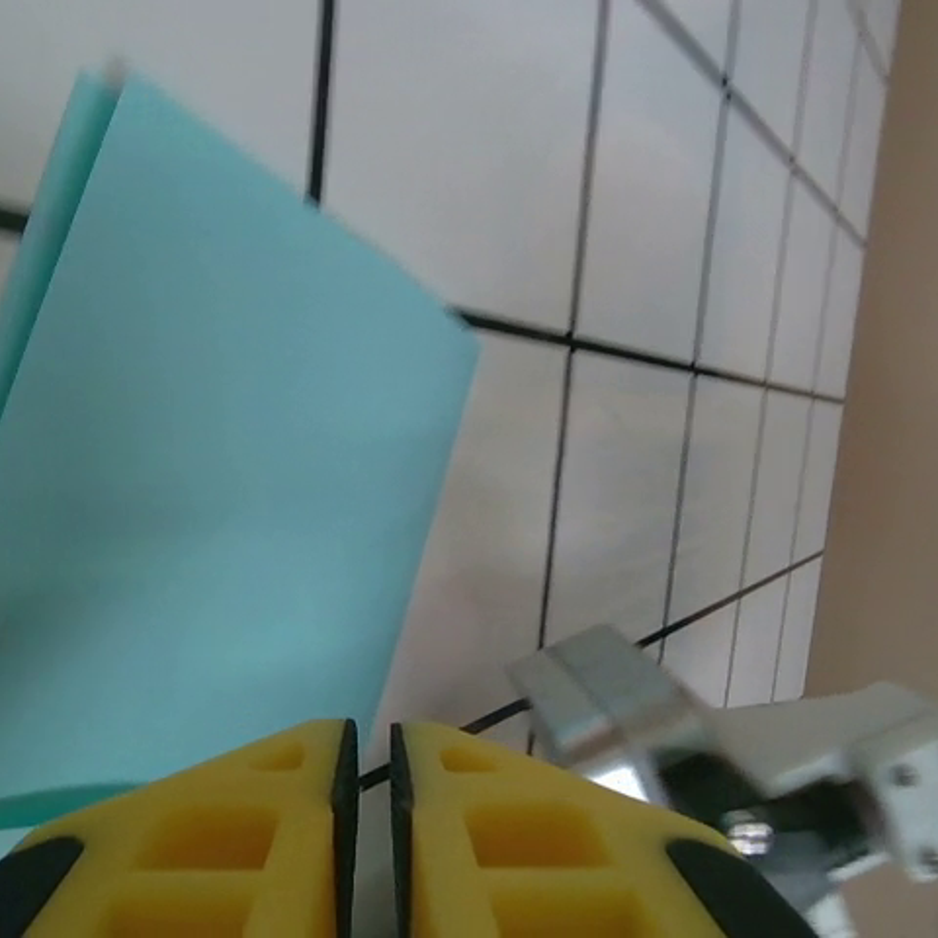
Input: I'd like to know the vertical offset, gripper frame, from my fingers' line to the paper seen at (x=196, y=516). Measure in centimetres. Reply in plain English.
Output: To bring the jaws onto the paper seen at (x=196, y=516) vertically in the wrist view, the gripper should travel 1.1 cm up.
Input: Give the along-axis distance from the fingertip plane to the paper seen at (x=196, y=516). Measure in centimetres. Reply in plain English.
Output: Along where the gripper points, the separation between its tips and the paper seen at (x=196, y=516) is 3.8 cm.
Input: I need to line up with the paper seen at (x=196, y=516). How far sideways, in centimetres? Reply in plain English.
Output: With respect to the gripper tips, the lateral displacement of the paper seen at (x=196, y=516) is 2.8 cm left.
